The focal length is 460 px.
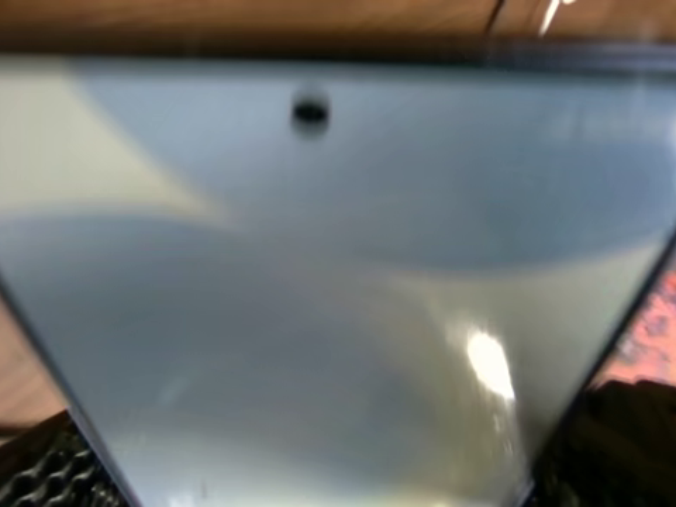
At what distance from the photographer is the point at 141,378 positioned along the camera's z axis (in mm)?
70

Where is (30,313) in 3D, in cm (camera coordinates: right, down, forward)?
(-4.3, 0.8, 6.3)

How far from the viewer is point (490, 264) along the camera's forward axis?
61 millimetres

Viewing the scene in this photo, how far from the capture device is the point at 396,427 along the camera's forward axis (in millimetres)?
76

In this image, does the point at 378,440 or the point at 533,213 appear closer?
the point at 533,213

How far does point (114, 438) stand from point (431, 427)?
0.053m

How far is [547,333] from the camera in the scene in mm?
67

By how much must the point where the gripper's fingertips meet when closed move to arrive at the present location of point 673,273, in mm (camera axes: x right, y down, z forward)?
(571, 1, 679)

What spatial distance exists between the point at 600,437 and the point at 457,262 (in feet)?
0.141

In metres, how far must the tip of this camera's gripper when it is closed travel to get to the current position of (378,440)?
0.019

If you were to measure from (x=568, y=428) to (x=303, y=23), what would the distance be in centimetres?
15.5

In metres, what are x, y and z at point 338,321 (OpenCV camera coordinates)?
(0.000, 0.010, 0.065)

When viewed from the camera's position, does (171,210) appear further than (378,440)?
No

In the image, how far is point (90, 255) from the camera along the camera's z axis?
59 mm

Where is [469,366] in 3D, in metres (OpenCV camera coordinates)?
(0.020, 0.017, 0.070)

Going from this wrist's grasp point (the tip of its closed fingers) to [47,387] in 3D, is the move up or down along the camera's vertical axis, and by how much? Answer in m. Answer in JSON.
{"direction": "down", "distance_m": 0.020}

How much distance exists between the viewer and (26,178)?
53 mm

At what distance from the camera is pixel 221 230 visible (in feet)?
0.190

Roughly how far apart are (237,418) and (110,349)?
23 mm

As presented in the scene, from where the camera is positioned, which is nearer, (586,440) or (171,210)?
(171,210)

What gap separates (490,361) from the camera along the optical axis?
0.069 meters

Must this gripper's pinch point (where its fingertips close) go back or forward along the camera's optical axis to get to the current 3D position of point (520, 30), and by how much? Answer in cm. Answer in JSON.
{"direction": "forward", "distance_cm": 27.1}

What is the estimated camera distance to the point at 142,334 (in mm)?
66
